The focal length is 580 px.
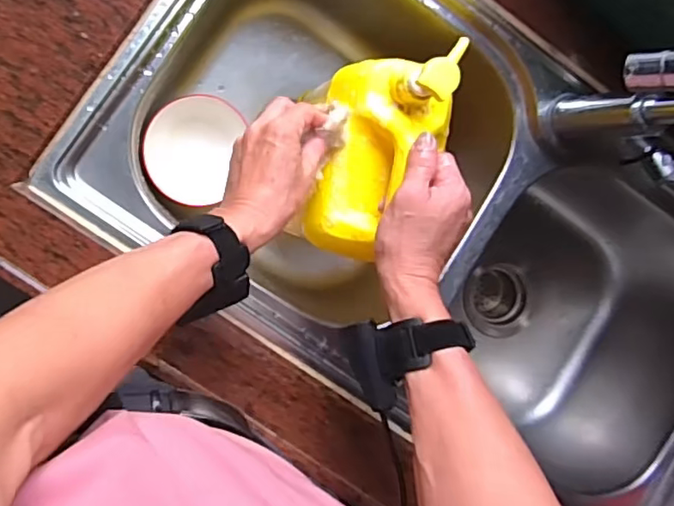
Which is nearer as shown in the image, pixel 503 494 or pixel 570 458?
pixel 503 494

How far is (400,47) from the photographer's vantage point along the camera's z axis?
2.440 ft

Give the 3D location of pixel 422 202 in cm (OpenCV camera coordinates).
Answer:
(6.3, -4.2, 46.4)

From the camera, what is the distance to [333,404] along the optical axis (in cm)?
59.0

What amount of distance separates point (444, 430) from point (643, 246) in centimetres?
50.5

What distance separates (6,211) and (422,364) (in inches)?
14.54

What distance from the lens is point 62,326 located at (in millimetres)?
315

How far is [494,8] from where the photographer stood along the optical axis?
58.9 centimetres

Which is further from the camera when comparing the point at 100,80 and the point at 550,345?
the point at 550,345

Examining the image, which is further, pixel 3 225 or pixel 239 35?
pixel 239 35

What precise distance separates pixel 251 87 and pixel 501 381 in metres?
0.53

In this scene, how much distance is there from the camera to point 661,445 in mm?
745

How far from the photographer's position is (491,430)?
419 mm

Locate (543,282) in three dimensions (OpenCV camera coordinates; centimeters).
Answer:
(27.5, 3.2, 86.6)

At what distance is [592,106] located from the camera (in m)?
0.59

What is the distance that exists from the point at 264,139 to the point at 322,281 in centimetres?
27.0

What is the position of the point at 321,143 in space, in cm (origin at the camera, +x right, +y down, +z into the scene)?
(-1.6, -10.2, 52.1)

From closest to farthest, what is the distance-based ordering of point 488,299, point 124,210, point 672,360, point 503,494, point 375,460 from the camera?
1. point 503,494
2. point 124,210
3. point 375,460
4. point 672,360
5. point 488,299

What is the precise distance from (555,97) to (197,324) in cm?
43.2

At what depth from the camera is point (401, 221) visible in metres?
0.47

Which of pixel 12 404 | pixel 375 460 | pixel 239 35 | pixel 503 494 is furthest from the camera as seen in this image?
pixel 239 35

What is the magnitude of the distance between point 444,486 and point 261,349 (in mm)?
214

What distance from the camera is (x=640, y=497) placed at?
734mm
